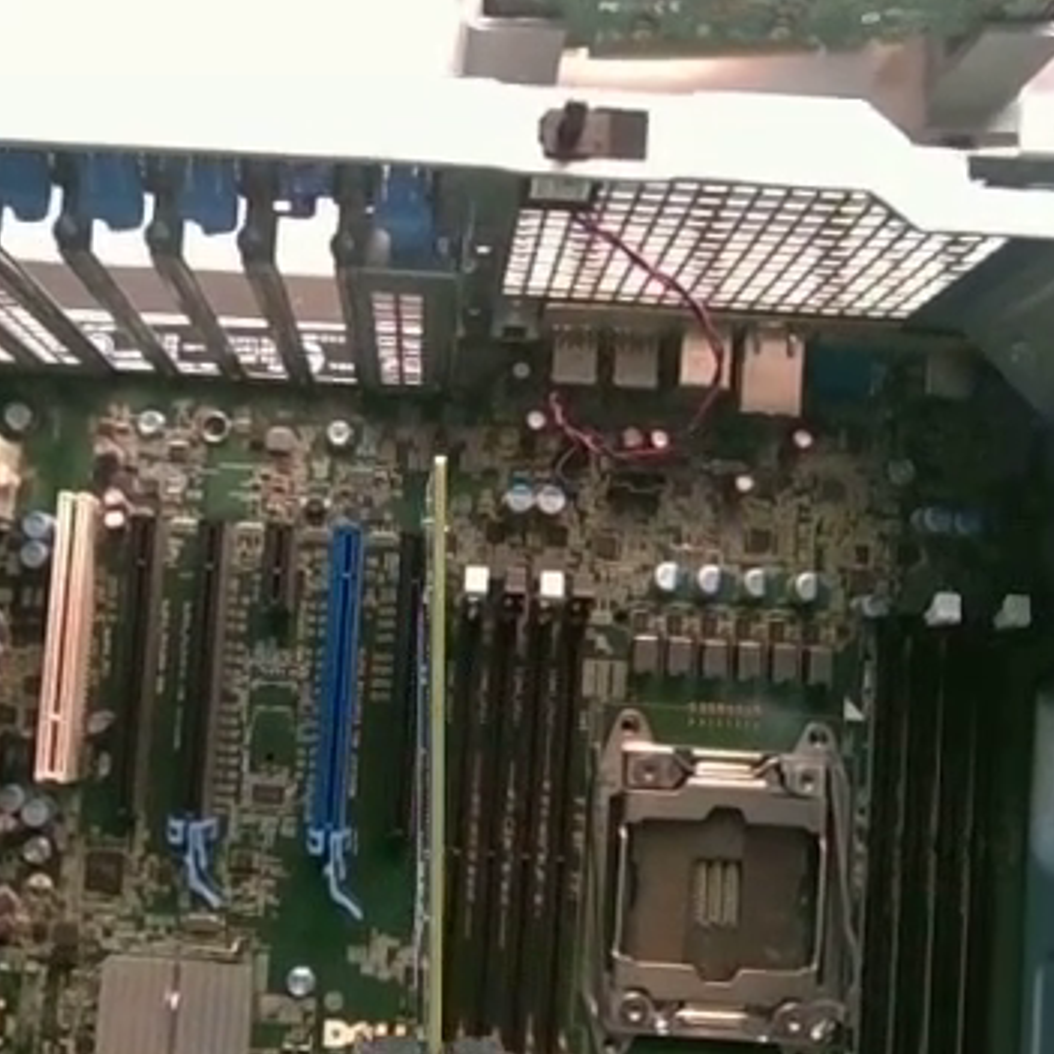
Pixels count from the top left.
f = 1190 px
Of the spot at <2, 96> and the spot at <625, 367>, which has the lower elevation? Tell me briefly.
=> Of the spot at <2, 96> and the spot at <625, 367>, the spot at <625, 367> is lower.
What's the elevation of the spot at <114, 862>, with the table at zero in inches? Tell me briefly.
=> The spot at <114, 862> is 0.0 inches above the table.
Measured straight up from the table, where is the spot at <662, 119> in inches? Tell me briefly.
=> The spot at <662, 119> is 6.2 inches above the table.
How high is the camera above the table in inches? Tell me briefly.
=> The camera is 14.1 inches above the table.
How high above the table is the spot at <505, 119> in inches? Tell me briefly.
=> Relative to the table, the height of the spot at <505, 119> is 6.2 inches.
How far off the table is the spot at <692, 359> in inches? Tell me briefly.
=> The spot at <692, 359> is 1.5 inches above the table.
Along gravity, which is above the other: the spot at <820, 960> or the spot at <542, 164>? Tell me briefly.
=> The one that's higher is the spot at <542, 164>.
